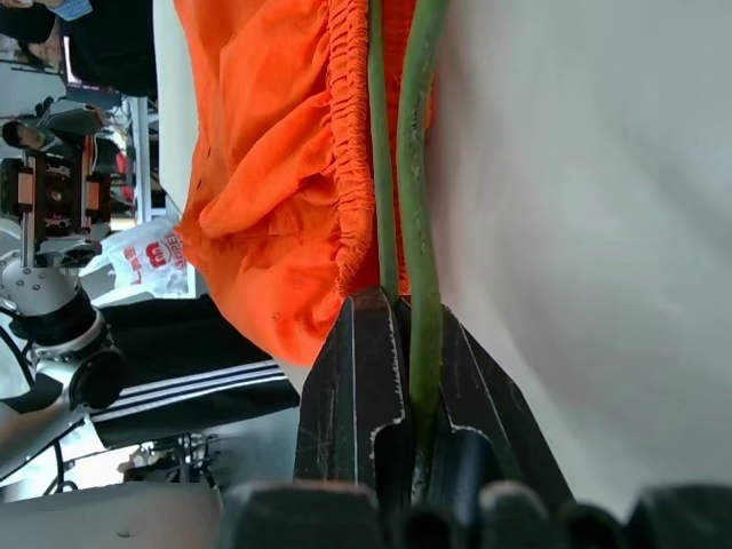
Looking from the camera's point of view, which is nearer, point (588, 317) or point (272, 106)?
point (588, 317)

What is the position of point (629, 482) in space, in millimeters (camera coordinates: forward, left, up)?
(94, -57, -44)

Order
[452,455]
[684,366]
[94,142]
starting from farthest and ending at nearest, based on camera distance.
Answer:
[94,142], [684,366], [452,455]

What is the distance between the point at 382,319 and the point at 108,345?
430 millimetres

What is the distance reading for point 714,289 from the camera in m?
0.079

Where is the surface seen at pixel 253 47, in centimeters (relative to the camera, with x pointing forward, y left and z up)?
(16.7, 3.9, 8.4)

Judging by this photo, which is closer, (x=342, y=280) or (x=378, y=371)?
(x=378, y=371)

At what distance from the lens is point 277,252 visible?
0.183 m

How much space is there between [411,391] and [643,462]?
0.061 metres

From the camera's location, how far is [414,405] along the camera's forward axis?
0.065 meters

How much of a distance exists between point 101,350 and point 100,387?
0.110 ft

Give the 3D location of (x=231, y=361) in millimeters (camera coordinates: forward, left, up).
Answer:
(842, 238, -165)

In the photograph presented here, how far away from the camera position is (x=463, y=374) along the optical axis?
6.6 cm

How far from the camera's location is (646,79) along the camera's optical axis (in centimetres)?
8.6

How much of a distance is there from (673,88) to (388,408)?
0.256 feet

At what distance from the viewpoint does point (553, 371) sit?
0.357 ft

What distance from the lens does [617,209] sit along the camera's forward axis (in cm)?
9.2

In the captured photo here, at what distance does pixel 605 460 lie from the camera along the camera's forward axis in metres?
0.098

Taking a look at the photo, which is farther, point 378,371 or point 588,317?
point 588,317

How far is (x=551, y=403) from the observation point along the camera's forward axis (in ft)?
0.358

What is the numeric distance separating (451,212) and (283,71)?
0.255 ft

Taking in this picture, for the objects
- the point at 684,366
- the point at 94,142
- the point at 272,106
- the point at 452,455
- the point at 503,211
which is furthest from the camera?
the point at 94,142
